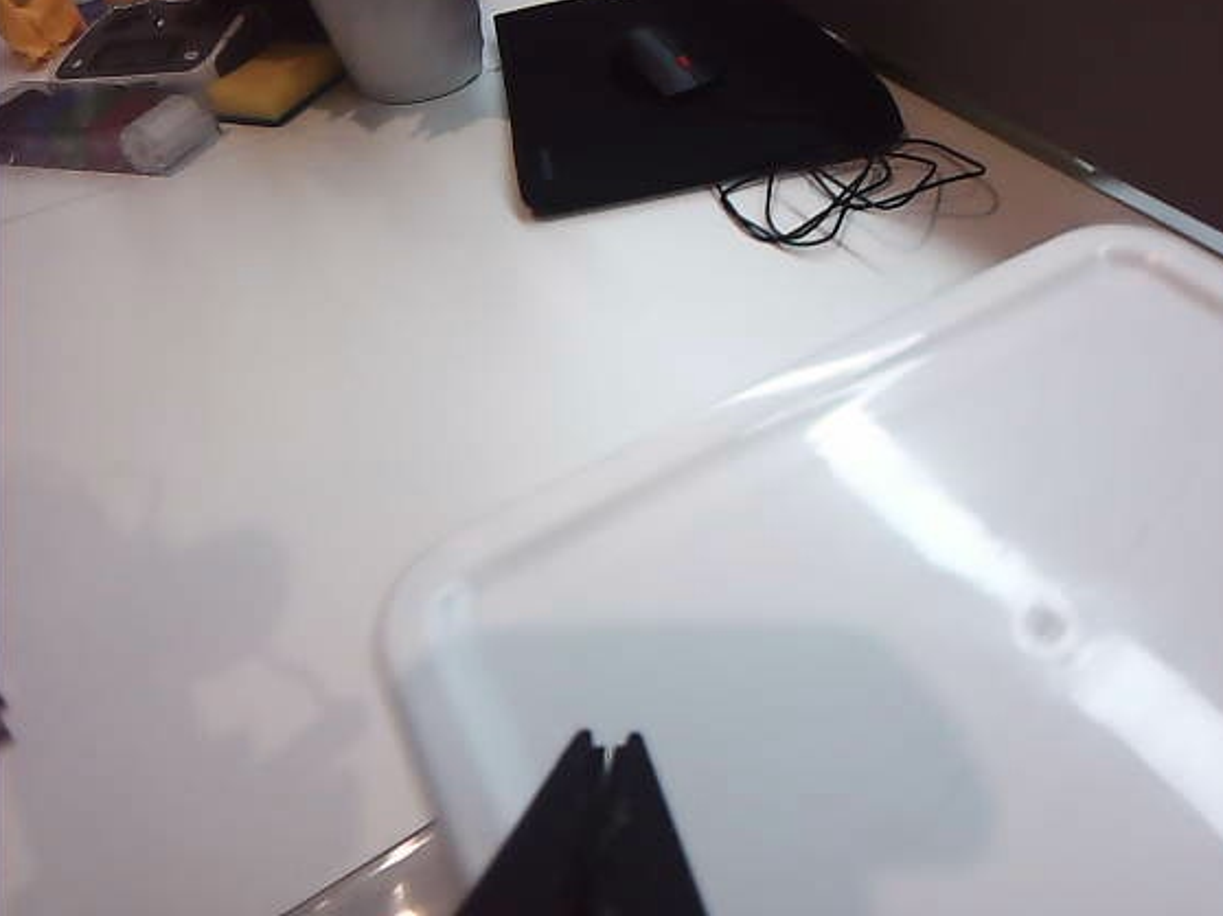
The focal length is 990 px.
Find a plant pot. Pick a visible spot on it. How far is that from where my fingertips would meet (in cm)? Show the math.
Where the fingertips would meet: pixel (611, 774), depth ≈ 9.6 cm
Plant pot: pixel (397, 16), depth ≈ 81.0 cm
Forward = object depth - fingertip depth = 81.0 - 9.6 = 71.4 cm
Right of the fingertips ≈ -24.0 cm
Down from the fingertips ≈ -33.7 cm
Total distance = √(forward² + right² + down²) = √(71.4² + (-24.0)² + (-33.7)²) = 82.5 cm
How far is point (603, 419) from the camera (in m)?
0.544
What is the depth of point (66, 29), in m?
1.035
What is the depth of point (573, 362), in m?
0.584
